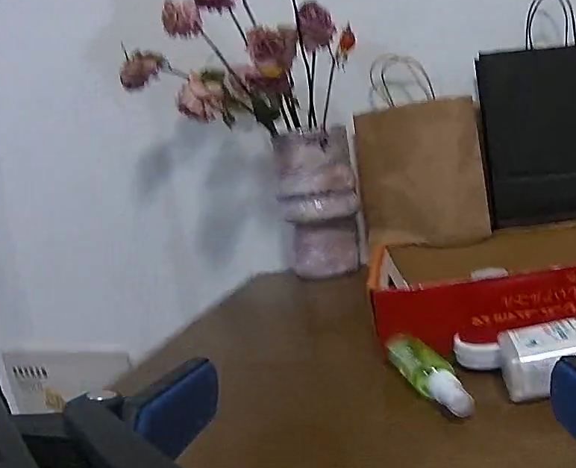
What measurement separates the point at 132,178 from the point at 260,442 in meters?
0.802

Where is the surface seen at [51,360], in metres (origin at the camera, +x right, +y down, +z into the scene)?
(-0.576, 0.296, 1.229)

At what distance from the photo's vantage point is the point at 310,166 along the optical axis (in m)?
0.854

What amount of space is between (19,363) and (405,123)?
1079 millimetres

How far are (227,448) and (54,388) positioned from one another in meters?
1.028

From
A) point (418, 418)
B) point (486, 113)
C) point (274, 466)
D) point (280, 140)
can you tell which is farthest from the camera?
point (280, 140)

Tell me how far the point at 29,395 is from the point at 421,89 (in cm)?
116.5

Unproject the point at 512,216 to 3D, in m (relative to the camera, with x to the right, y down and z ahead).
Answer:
(0.336, -0.027, 0.790)

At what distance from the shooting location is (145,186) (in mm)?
1084

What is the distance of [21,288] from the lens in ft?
4.034

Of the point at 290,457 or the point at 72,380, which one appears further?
the point at 72,380

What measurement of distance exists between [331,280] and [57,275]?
68.0cm

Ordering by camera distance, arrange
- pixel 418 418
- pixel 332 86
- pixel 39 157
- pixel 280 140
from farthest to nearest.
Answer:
pixel 39 157 → pixel 332 86 → pixel 280 140 → pixel 418 418

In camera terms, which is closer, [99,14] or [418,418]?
[418,418]

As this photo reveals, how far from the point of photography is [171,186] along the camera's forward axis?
3.500ft

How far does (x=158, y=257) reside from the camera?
1102 mm

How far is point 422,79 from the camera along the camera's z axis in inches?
35.32

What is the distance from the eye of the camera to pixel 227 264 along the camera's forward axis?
1061 millimetres

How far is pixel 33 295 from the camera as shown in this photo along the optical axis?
1221mm

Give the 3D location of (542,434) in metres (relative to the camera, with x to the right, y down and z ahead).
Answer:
(0.161, 0.133, 0.318)

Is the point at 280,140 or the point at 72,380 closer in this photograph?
the point at 280,140

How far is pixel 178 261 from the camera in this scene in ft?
3.575

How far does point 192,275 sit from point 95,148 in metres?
0.332
